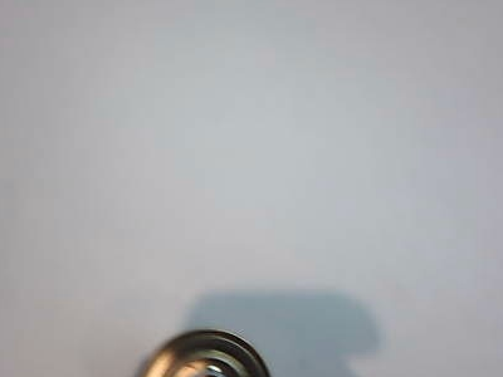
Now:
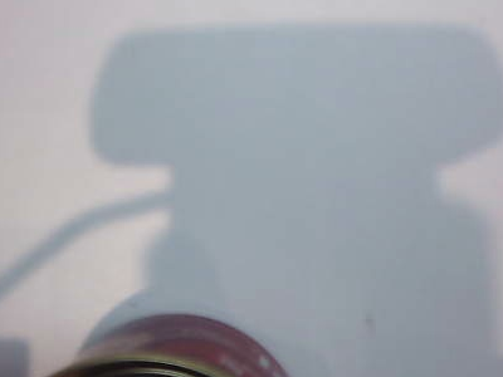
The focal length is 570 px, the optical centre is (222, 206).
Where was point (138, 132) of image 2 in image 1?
[218, 257]
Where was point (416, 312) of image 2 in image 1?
[323, 360]
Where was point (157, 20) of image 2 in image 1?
[236, 213]
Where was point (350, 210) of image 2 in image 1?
[302, 309]
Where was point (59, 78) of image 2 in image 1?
[189, 227]
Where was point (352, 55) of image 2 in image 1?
[313, 246]
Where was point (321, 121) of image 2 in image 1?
[296, 269]
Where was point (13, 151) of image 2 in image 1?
[161, 253]
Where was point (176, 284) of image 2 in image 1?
[220, 326]
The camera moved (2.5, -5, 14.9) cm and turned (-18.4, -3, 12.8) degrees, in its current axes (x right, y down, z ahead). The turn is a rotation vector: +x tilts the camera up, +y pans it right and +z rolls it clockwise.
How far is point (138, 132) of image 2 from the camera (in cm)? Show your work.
Same point in image 1: (218, 257)
Lens distortion: small
With the camera's turn undone = (218, 257) rotated by (18.4, 3, -12.8) degrees = (239, 69)
Disparity in x = 239 - 138 = 101 px
Pixels from centre = 239 - 222 = 17 px
Depth = (focal length * move right - pixels from centre * move ahead) / disparity = (570 * 2.5 - 17 * 14.9) / 101 = (1425 - 253.3) / 101 = 1171.7 / 101 = 11.6 cm
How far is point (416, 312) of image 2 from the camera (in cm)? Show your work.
Same point in image 1: (323, 360)
Lens distortion: small
With the camera's turn undone = (323, 360) rotated by (18.4, 3, -12.8) degrees = (362, 147)
Disparity in y = 147 - 312 = -165 px
Pixels from centre = 147 - 206 = -59 px
Depth = (focal length * move down - pixels from centre * move ahead) / disparity = (570 * (-5) - (-59) * 14.9) / (-165) = (-2850 - (-879.1)) / (-165) = -1970.9 / (-165) = 11.9 cm
